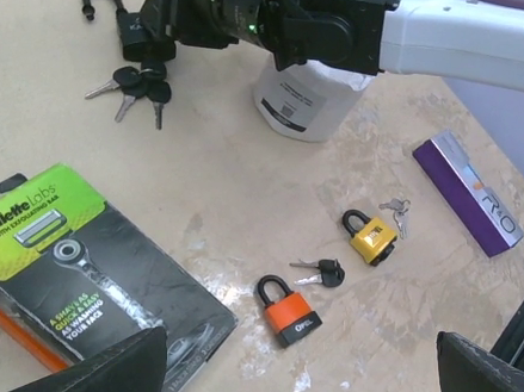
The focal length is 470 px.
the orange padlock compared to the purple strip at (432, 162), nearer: orange padlock
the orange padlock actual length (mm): 75
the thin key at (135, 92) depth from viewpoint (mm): 486
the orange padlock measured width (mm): 40
